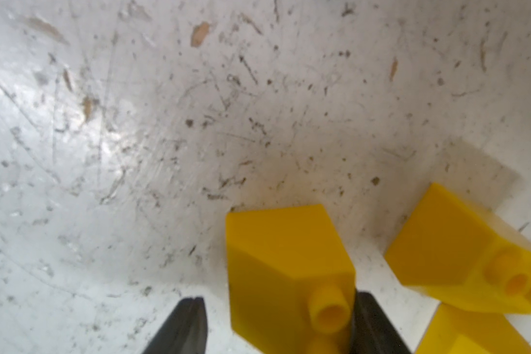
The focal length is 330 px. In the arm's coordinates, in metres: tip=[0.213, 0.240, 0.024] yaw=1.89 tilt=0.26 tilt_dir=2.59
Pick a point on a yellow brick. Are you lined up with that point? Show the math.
Yellow brick: pixel (280, 275)
Spot straight below the gripper: (271, 318)
Gap right in the picture ≈ 0.000 m
Gap up in the picture ≈ 0.024 m
Picture right, in the arm's axes = (cos(yaw), sin(yaw)) = (cos(1.89), sin(1.89)) = (-0.314, 0.949)
Picture up, in the arm's axes = (-sin(yaw), cos(yaw)) = (-0.949, -0.314)
Move = gap right × picture right + gap up × picture up = 0.000 × (-0.314, 0.949) + 0.024 × (-0.949, -0.314) = (-0.023, -0.008) m
Goal = tip + move = (0.213, 0.240) + (-0.023, -0.008) = (0.190, 0.232) m
Distance to move = √((-0.023)² + (-0.008)²) = 0.024 m
Lined up (within 0.02 m)? 0.024 ≥ 0.02, so no
